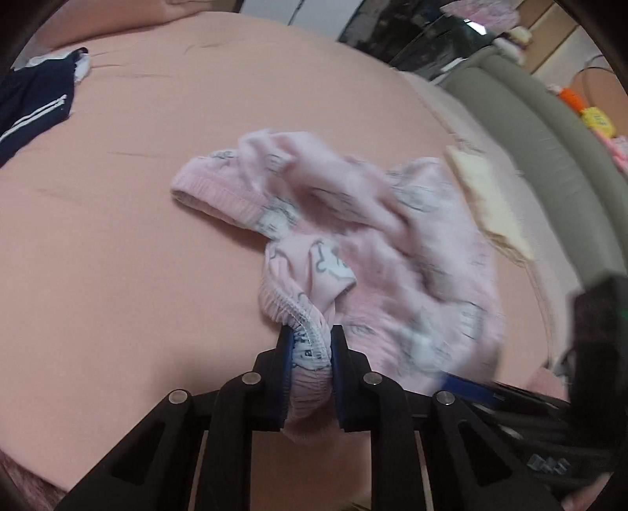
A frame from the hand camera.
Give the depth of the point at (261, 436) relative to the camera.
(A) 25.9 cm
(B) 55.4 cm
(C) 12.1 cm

C

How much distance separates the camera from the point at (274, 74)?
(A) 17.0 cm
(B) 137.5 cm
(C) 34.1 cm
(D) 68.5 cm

C

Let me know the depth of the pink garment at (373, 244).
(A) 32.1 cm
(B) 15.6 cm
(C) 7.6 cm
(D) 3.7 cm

B

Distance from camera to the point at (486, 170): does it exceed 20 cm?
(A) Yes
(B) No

A

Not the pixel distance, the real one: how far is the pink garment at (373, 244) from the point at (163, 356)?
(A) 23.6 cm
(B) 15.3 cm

B

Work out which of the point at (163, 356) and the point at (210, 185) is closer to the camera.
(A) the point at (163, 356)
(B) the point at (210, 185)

A

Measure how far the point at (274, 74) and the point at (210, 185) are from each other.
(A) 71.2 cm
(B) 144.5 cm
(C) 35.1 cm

C

